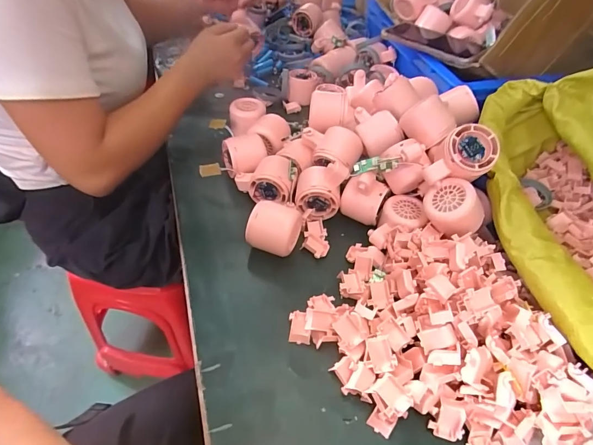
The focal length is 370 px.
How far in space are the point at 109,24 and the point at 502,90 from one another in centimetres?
53.9

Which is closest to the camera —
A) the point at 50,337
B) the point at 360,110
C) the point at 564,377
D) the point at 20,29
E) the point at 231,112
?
the point at 564,377

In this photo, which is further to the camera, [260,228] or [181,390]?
[181,390]

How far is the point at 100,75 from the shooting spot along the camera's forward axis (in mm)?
506

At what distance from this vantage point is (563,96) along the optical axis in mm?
472

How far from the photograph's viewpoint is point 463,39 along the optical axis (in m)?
0.631

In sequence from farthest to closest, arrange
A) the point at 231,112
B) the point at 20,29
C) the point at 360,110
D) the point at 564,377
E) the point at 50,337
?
1. the point at 50,337
2. the point at 231,112
3. the point at 360,110
4. the point at 20,29
5. the point at 564,377

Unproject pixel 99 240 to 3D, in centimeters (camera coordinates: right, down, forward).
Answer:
(-31.8, 2.9, 61.0)

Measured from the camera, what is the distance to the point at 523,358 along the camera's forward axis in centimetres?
32.9

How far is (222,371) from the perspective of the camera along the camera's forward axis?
352 mm

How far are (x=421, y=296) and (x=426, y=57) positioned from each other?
1.419 ft

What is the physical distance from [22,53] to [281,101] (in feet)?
1.288

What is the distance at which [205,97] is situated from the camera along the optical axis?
0.686 m

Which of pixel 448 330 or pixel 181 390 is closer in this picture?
pixel 448 330

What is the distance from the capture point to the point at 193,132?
2.046 feet

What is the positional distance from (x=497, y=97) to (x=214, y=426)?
0.513 m

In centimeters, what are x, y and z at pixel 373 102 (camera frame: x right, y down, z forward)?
(11.4, -17.7, 54.0)

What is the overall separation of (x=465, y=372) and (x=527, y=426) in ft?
0.210

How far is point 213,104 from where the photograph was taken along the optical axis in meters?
0.689

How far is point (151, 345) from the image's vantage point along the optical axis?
114.8 centimetres

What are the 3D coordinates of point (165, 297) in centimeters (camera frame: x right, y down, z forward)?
(-28.2, 16.1, 80.7)

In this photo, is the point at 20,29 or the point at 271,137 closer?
the point at 20,29

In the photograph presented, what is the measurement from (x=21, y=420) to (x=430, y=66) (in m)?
0.681
